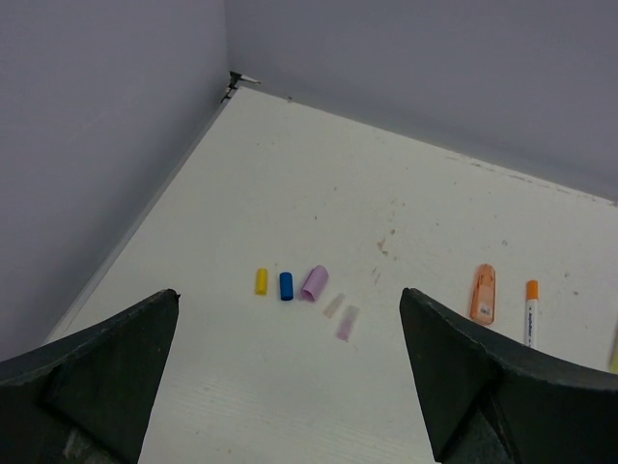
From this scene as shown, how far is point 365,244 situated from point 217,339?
21.9cm

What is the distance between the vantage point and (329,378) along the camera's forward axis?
1.289 ft

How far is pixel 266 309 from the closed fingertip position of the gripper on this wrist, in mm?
289

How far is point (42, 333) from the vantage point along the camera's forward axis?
1.350 ft

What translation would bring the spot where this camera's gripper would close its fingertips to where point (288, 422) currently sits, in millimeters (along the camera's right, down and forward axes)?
(-18, 158, 216)

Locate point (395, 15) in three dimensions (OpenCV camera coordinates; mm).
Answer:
(115, -312, 532)

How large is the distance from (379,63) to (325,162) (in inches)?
7.20

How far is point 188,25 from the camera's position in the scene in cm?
51.4

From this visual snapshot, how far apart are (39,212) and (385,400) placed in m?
0.395

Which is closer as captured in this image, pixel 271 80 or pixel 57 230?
pixel 57 230

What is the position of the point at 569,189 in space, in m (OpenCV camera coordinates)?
(0.416, -0.073, 0.610)

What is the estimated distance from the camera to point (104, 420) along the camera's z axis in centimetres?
9.3

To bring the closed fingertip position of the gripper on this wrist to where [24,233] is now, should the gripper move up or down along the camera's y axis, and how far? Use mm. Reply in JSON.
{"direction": "up", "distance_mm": 26}

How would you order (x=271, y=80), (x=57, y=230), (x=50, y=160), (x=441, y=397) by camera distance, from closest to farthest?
(x=441, y=397)
(x=50, y=160)
(x=57, y=230)
(x=271, y=80)

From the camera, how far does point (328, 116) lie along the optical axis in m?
0.635

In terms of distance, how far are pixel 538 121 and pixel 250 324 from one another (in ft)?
1.746

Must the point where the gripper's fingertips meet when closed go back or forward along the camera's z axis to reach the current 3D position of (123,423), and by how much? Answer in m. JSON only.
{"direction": "back", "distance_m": 0.046}

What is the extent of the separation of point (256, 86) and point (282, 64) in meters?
0.065

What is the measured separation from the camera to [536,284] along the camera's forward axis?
48.6 cm

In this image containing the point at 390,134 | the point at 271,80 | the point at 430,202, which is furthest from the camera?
the point at 271,80

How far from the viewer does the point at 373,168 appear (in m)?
0.577

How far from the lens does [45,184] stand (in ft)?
1.192

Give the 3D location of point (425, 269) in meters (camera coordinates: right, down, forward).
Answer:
(0.142, 0.044, 0.486)

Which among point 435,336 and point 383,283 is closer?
point 435,336

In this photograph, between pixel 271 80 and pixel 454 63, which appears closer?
pixel 454 63

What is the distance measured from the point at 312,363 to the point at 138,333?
31.1cm

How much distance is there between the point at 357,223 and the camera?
1.683 feet
